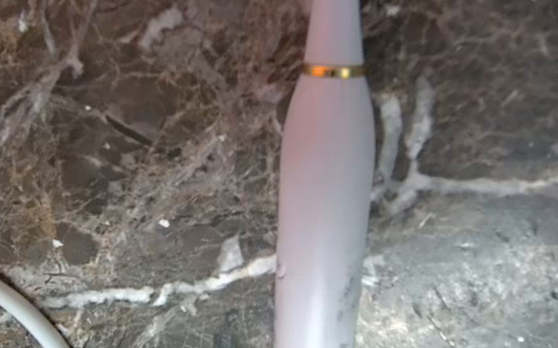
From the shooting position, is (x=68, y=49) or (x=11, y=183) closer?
(x=68, y=49)

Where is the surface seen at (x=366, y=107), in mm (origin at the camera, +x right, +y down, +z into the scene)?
(21, -15, 106)

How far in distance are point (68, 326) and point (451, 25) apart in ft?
0.544

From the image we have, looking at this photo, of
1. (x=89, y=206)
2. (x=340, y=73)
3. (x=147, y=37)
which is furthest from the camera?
(x=89, y=206)

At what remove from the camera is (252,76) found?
121mm

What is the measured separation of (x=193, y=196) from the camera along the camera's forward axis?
0.137 m

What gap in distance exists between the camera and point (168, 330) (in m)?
0.156

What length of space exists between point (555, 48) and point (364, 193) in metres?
0.054

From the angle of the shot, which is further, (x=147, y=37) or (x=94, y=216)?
(x=94, y=216)

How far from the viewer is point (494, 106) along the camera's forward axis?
0.360 ft

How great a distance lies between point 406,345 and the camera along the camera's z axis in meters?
0.136

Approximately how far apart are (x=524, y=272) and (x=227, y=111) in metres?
0.093

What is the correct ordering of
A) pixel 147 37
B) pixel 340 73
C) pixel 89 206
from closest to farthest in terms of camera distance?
1. pixel 340 73
2. pixel 147 37
3. pixel 89 206

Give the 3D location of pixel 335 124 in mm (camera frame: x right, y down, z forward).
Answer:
(13, -11, 102)

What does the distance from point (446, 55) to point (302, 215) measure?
0.167 feet

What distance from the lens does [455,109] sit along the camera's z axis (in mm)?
112

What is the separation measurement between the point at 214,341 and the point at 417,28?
11.5cm

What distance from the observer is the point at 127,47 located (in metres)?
0.127

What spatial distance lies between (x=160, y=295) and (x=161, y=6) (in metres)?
0.090

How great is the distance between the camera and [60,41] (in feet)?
0.431

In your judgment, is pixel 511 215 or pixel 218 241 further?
pixel 218 241

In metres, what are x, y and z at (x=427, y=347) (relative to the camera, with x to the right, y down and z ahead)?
(0.046, 0.050, 0.134)

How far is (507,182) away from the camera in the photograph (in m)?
0.114
